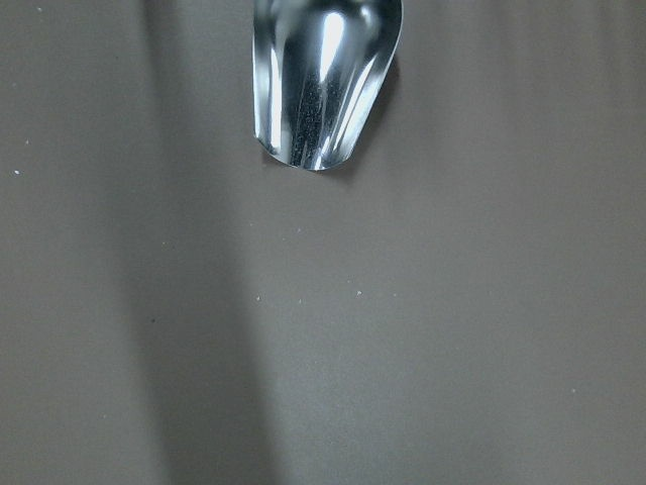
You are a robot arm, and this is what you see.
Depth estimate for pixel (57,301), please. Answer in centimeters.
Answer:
It's 35.0 centimeters away.
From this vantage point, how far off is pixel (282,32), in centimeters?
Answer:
Estimated at 30.4 centimeters.
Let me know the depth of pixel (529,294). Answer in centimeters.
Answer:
Approximately 35.1 centimeters.
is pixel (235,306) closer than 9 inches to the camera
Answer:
nope
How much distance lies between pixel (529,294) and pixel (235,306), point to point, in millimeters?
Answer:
221 millimeters or so.
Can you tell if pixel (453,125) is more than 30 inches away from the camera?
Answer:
nope
